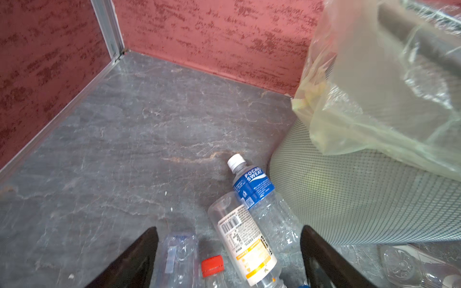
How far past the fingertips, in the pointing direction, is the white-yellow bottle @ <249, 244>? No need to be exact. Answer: Roughly 8 cm.
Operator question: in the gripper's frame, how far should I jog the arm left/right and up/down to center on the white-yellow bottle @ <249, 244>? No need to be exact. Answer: Shift 3 cm right and 13 cm down.
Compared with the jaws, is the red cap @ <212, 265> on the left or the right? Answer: Looks like left.
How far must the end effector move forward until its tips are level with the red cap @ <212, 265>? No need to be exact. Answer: 6 cm ahead.
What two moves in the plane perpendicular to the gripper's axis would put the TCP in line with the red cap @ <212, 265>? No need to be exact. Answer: Move the gripper 2 cm left and 14 cm down.
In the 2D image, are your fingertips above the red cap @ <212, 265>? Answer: Yes.
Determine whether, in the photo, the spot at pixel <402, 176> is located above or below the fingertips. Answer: The spot at pixel <402, 176> appears above the fingertips in the photo.
